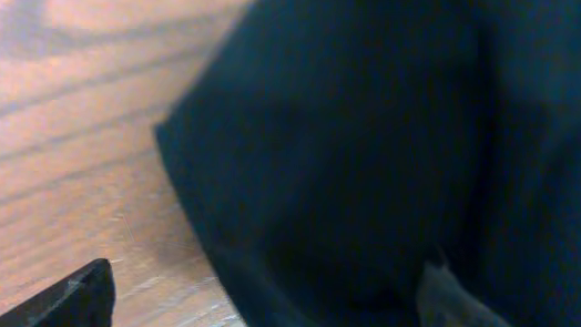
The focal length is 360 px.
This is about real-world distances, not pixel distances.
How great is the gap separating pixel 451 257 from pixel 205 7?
0.126 m

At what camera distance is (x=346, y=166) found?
0.127 metres

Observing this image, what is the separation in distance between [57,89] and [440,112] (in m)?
0.151

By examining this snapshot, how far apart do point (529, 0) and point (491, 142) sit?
1.93 inches

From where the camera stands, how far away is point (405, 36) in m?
0.130

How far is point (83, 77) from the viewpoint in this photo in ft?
0.464

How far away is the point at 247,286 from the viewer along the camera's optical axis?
0.125 meters

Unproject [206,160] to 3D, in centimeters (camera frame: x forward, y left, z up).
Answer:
(13.2, 3.1, 0.1)

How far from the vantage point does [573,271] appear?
4.42 inches

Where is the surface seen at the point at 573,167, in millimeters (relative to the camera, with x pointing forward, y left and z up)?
(116, -86, -1)

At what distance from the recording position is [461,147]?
0.411 feet

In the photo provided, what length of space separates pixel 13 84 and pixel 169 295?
0.113 meters

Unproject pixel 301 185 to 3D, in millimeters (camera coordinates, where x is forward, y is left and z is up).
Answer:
(128, -3, -8)

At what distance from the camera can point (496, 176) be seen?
0.122m

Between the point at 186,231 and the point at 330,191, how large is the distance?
0.177ft

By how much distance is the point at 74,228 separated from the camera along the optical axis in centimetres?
13.5

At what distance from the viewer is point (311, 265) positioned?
125mm
